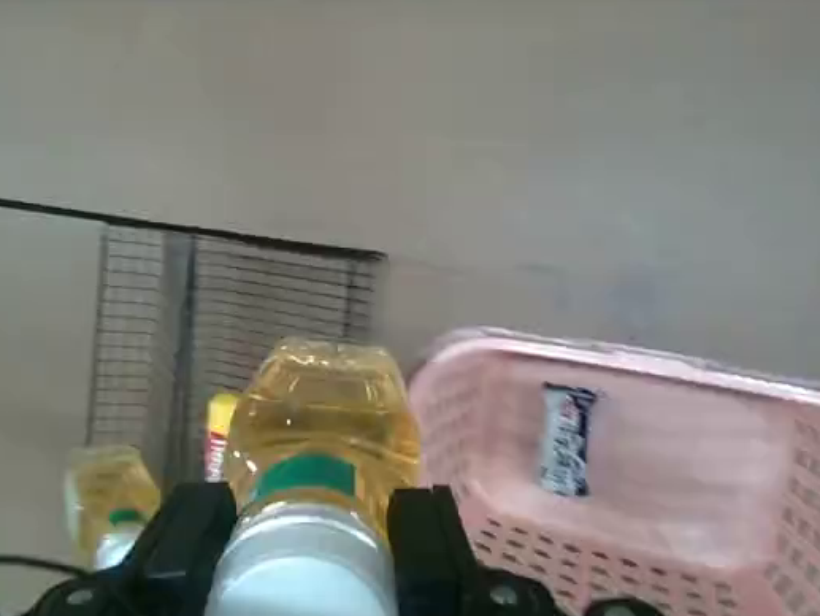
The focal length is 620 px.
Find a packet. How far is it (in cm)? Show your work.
Location: (567, 440)
Endpoints: (560, 494), (570, 388)
Span in the image = √((570 − 560)² + (494 − 388)²) = 106 px
Physical span ≈ 8.8 cm
Distance from the camera = focal length × physical span / span in the image = 620 × 8.8 / 106 = 51.5 cm
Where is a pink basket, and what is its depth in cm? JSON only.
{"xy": [668, 550], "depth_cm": 49.5}
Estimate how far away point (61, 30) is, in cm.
73.1
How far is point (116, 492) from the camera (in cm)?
44.4
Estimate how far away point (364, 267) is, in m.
0.595
